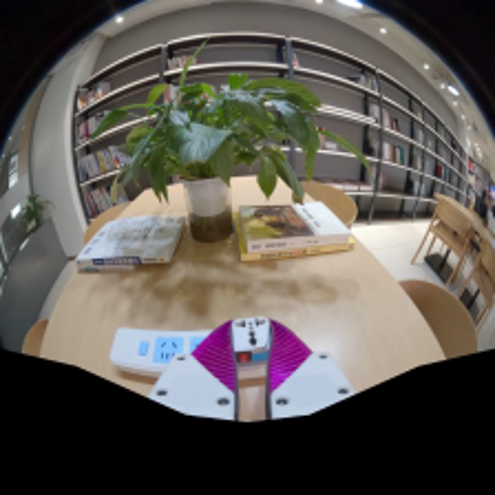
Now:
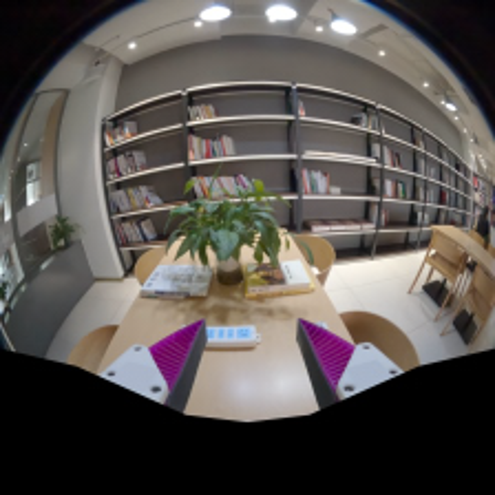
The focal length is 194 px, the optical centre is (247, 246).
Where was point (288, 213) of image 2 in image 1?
hidden
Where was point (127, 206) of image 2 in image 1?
[96, 171]
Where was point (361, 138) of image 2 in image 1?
[358, 98]
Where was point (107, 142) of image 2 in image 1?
[78, 107]
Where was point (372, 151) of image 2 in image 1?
[370, 112]
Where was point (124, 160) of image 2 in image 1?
[95, 121]
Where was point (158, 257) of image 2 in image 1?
[115, 214]
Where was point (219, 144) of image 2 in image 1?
hidden
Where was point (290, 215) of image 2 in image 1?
hidden
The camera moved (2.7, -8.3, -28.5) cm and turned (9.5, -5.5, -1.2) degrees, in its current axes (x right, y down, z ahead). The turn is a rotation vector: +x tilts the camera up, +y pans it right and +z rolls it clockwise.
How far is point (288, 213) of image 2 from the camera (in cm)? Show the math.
Same point in image 1: hidden, so can't triangulate
Estimated depth ≈ 224.3 cm
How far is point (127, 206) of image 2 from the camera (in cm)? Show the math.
Same point in image 1: (96, 171)
Lens distortion: too large to triangulate
Estimated depth ≈ 192.8 cm
